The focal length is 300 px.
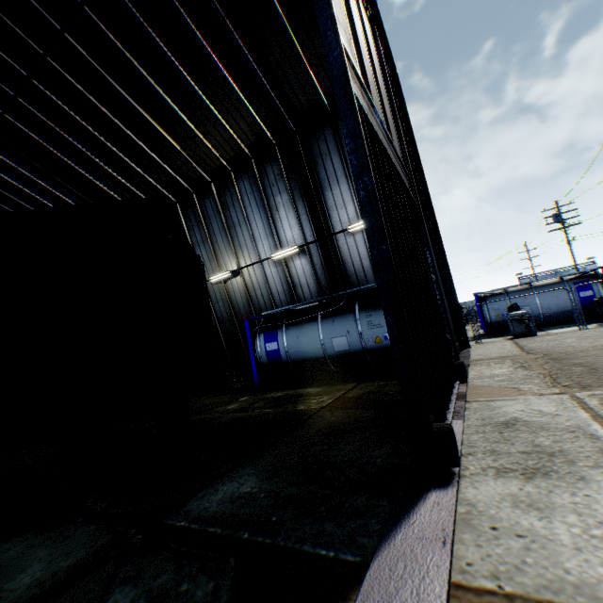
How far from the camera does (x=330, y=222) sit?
14.0 metres

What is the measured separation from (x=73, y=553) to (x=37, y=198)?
883 inches

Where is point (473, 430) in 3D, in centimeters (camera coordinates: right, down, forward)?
(228, 171, 400)

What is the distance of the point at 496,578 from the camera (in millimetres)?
1792

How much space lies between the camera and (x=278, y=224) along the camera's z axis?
15180 mm

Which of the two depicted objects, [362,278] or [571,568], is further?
[362,278]

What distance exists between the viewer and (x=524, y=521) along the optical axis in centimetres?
220

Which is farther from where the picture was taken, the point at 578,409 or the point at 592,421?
the point at 578,409

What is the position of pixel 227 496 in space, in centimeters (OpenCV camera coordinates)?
(-85, 224, 347)

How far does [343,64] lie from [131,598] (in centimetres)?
538

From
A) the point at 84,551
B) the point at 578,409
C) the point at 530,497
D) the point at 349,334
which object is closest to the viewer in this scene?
the point at 530,497

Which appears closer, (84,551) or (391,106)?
(84,551)

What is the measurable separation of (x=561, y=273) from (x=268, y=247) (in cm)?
6399

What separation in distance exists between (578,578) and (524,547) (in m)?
0.30

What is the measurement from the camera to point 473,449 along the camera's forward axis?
345 cm

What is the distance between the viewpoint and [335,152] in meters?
13.2

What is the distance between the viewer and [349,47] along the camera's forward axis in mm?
4332

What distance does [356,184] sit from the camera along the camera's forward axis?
3.42 m

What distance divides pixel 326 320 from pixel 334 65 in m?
8.27

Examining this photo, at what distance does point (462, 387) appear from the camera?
19.9ft

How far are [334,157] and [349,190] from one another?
1.57m

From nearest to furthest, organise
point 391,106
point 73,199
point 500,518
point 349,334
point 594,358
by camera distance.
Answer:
point 500,518
point 594,358
point 391,106
point 349,334
point 73,199

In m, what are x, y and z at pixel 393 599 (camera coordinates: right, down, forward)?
(0.53, 1.70, 1.72)
